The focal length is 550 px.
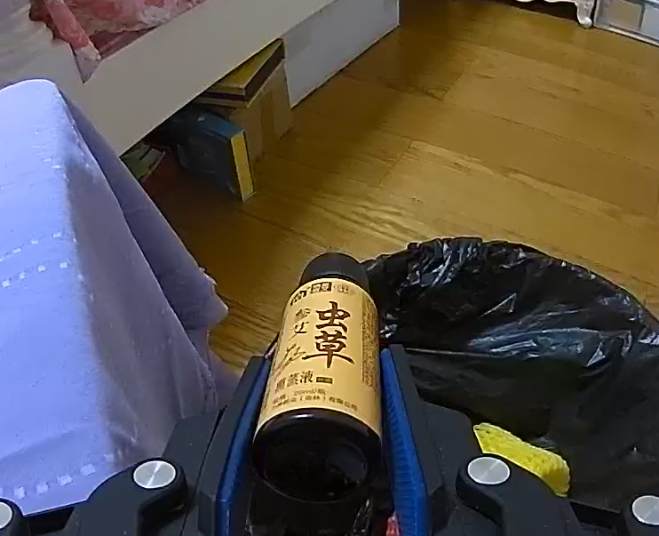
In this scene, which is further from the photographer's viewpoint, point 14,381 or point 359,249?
point 359,249

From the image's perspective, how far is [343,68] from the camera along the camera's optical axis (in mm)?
1408

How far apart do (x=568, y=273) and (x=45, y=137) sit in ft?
1.04

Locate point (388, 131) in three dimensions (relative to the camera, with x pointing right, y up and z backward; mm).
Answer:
(137, 313, -1219)

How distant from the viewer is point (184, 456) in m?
0.09

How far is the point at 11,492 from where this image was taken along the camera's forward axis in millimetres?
126

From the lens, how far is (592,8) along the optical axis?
1.54 metres

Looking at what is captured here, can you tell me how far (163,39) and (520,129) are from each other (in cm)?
83.8

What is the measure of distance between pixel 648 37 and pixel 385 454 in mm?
1967

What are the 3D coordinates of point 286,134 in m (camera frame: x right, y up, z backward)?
(-0.099, 0.305, -1.220)

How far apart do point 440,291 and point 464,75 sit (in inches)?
47.40

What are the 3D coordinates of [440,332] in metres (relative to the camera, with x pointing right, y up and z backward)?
(0.071, -0.042, -0.346)

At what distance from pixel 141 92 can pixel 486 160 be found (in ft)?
2.39

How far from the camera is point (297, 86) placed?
124.5 centimetres

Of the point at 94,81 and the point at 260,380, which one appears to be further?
the point at 94,81

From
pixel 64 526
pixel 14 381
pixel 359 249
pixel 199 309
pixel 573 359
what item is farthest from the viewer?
pixel 359 249

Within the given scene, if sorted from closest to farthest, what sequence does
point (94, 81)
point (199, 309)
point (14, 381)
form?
point (14, 381) < point (199, 309) < point (94, 81)

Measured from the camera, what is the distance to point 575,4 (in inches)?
67.41

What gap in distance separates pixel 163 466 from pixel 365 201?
39.69 inches

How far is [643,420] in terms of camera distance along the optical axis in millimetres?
279

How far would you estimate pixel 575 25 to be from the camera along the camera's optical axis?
63.30 inches

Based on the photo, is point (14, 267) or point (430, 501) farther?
point (14, 267)

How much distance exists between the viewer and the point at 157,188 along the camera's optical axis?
1.08 metres
